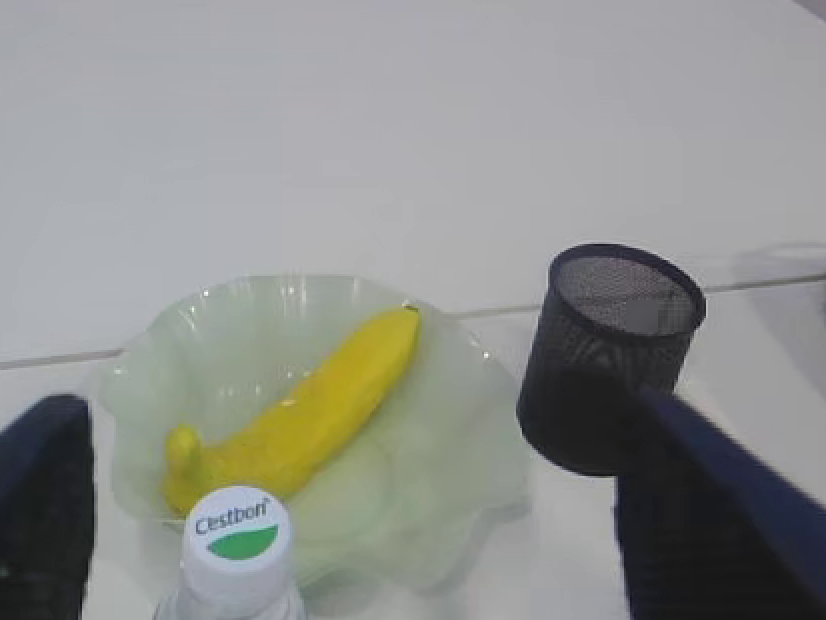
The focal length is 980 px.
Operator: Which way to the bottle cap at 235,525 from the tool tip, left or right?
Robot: Left
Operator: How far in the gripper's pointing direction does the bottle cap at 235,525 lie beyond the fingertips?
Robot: 13.8cm
